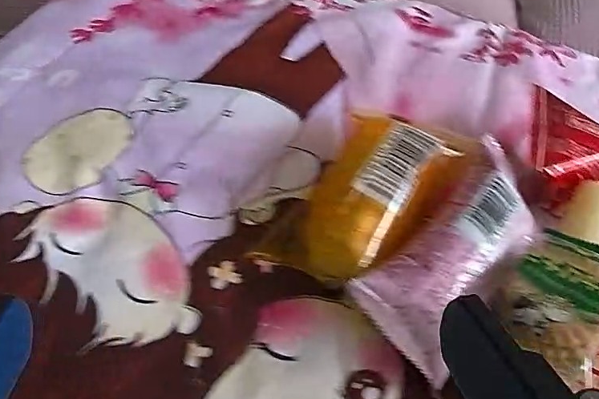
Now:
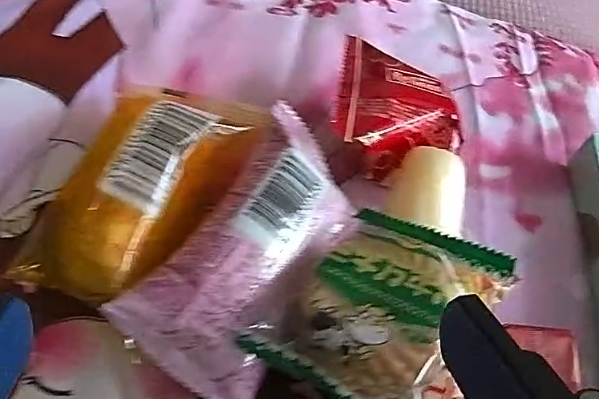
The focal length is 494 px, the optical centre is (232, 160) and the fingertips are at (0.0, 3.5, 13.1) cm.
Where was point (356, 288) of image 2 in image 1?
[545, 282]
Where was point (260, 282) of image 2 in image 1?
[472, 273]
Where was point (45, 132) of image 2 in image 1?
[283, 140]
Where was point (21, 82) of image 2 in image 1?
[258, 94]
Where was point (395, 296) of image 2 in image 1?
[574, 290]
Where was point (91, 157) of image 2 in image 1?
[331, 163]
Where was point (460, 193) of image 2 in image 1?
out of view
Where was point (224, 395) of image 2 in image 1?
[429, 366]
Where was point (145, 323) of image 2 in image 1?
[383, 298]
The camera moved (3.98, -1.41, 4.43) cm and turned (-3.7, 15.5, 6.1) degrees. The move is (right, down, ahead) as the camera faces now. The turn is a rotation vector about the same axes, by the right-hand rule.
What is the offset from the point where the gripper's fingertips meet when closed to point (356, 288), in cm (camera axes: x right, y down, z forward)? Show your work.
Match in image 1: (545, 282)
Lens distortion: too large to triangulate
Depth ~ 14.4 cm
Right of the camera ~ 3.8 cm
Down from the camera ~ 3.9 cm
From the fingertips = (right, down, depth) - fingertips = (3.8, 3.9, 14.4) - (0.0, 3.5, 13.1) = (3.8, 0.4, 1.3) cm
Between the fingers? maybe
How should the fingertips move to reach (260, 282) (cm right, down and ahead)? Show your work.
Match in image 1: (472, 273)
Lens distortion: too large to triangulate
Depth ~ 15.4 cm
Right of the camera = (x - centre x) * depth / focal length = (260 - 232) * 15.4 / 494 = 0.9 cm
Down from the camera = (y - centre y) * depth / focal length = (282 - 160) * 15.4 / 494 = 3.8 cm
From the fingertips = (right, down, depth) - fingertips = (0.9, 3.8, 15.4) - (0.0, 3.5, 13.1) = (0.9, 0.3, 2.3) cm
Between the fingers? no
